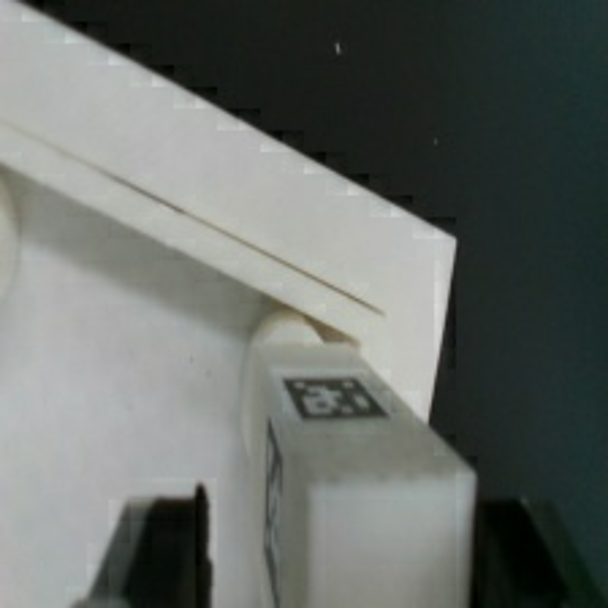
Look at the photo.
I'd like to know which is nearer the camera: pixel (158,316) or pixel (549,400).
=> Pixel (158,316)
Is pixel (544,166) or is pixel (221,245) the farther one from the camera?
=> Pixel (544,166)
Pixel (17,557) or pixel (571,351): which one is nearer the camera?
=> Pixel (17,557)
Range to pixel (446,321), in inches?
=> 6.8 inches
